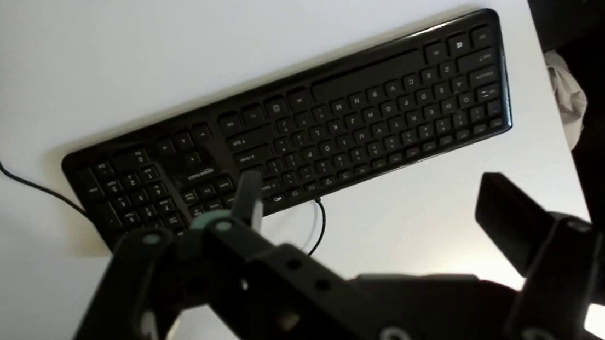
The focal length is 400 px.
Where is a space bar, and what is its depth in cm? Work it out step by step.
Position in the image: (345, 84)
Opposite edges: (314, 95), (423, 59)
Span in the image = √((423 − 314)² + (95 − 59)²) = 115 px
Physical span ≈ 11.3 cm
Depth = focal length × physical span / span in the image = 400 × 11.3 / 115 = 39.3 cm
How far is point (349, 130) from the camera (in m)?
0.415
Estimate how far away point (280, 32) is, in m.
0.376
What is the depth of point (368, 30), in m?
0.387
